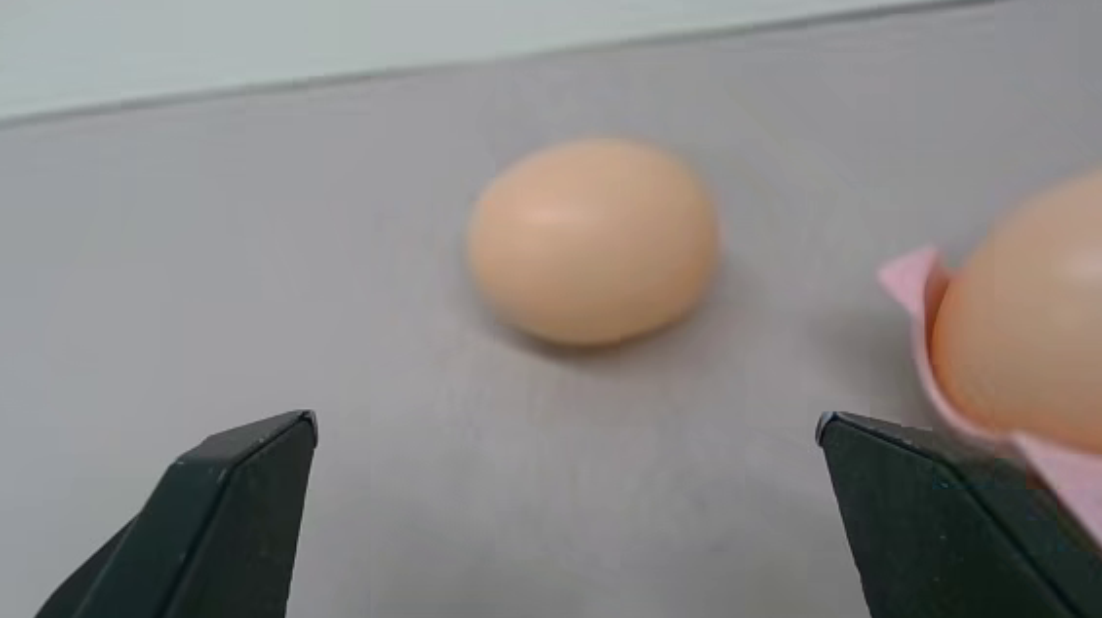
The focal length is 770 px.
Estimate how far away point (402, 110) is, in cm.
20.9
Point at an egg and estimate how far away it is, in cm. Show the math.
Location: (593, 242)
Edge pixels: (467, 242), (718, 242)
Apparent size = 718 - 467 = 251 px
Real size ≈ 5.2 cm
Distance from the camera = focal length · real size / apparent size = 770 · 5.2 / 251 = 16.0 cm
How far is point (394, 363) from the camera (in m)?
0.16
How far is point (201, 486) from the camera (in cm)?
7.3
